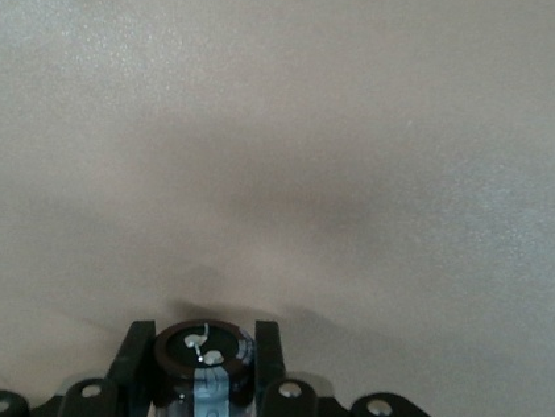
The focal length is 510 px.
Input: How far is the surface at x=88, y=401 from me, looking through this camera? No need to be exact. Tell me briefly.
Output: Close to 11 centimetres.
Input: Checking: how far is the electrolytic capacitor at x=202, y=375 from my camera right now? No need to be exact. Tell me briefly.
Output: About 13 centimetres.
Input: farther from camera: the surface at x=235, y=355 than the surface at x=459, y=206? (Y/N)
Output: N
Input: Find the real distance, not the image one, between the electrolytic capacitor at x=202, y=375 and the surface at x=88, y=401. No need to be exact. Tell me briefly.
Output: Around 3 centimetres, point to point.
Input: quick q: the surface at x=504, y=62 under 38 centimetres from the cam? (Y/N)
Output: Y
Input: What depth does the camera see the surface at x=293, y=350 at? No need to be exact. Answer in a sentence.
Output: The camera is 19 centimetres from the surface at x=293, y=350.
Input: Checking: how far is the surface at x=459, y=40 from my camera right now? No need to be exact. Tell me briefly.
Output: Close to 17 centimetres.
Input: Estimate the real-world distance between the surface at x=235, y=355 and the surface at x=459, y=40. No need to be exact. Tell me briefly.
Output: Approximately 12 centimetres.
